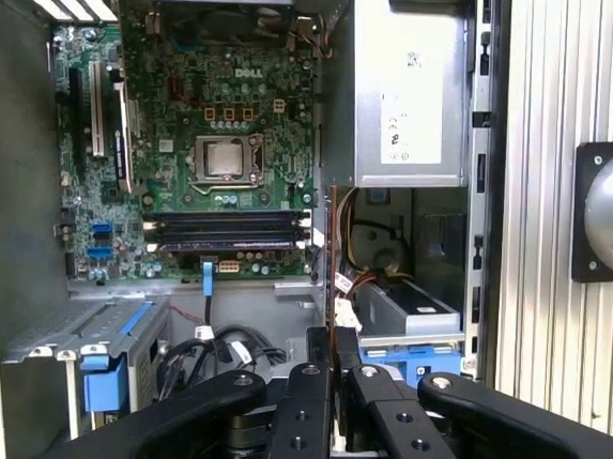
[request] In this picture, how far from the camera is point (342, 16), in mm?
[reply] ~308 mm
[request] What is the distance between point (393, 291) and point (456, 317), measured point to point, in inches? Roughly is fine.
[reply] ~3 in
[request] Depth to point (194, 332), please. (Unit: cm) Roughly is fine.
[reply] ~44 cm
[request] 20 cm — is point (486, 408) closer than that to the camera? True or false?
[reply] True
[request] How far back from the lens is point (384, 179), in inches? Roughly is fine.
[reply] ~11 in
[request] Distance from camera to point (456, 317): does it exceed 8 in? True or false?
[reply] True
